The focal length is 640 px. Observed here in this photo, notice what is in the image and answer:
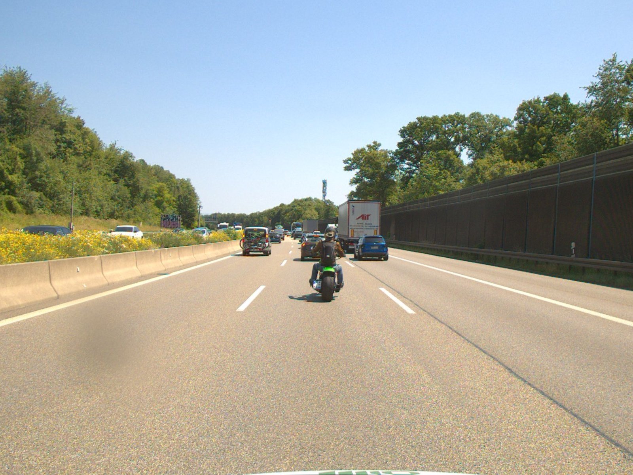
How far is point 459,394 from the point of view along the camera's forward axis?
20.1ft

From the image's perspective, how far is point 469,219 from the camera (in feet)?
154

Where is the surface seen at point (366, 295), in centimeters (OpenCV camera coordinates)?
(127, 140, 1621)

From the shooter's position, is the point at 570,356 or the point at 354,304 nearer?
the point at 570,356

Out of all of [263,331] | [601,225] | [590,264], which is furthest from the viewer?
[601,225]

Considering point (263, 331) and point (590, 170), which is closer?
point (263, 331)

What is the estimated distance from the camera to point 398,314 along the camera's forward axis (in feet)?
40.6

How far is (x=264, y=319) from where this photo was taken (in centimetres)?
1149

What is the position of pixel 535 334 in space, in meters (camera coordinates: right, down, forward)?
(3.44, 1.45, 9.93)

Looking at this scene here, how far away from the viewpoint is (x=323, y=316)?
11.9 meters

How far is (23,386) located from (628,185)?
22.8m

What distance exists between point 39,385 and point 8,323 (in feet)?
16.3

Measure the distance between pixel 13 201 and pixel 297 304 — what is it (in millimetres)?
66444

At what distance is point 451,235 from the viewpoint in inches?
2071

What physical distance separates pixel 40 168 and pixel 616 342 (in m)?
81.5

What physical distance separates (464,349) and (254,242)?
32906 mm

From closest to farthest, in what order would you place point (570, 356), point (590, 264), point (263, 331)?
point (570, 356) < point (263, 331) < point (590, 264)

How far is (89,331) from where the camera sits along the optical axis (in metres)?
10.0

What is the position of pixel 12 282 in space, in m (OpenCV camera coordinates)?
(-5.92, 0.84, 12.62)

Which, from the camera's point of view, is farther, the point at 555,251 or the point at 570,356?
the point at 555,251

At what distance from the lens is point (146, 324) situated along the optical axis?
1063cm

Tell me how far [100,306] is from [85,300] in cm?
125

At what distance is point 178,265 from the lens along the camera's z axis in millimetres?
27407
